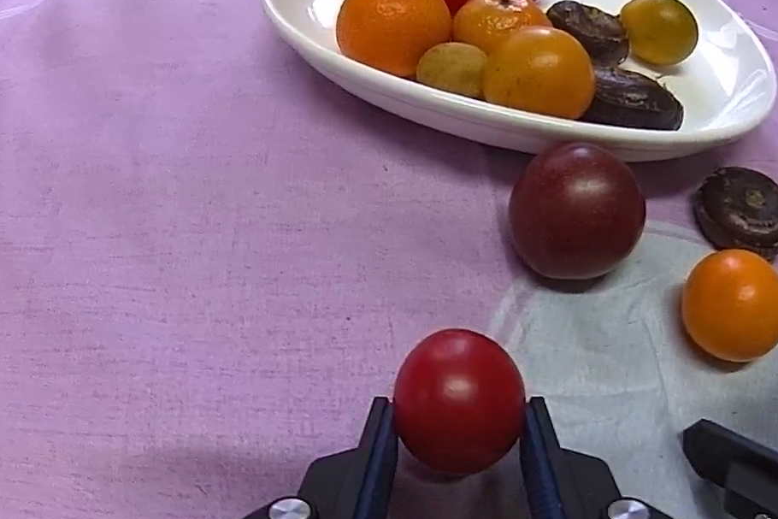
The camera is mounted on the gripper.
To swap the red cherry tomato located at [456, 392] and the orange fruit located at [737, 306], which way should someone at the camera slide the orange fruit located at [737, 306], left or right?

Left

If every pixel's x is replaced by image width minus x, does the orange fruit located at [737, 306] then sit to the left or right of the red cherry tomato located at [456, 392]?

Left

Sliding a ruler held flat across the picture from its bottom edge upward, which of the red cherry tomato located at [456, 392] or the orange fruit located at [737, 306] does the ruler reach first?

The red cherry tomato

